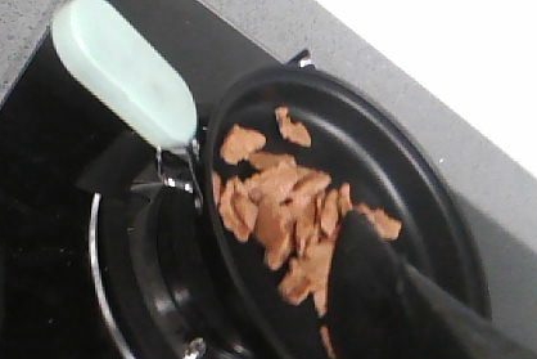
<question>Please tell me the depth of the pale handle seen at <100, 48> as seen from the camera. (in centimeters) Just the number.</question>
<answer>20.2</answer>
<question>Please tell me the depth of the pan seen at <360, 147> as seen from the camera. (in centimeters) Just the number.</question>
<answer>34.8</answer>
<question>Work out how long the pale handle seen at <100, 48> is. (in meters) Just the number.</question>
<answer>0.065</answer>
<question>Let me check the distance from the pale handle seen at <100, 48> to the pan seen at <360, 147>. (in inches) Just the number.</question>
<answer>7.7</answer>
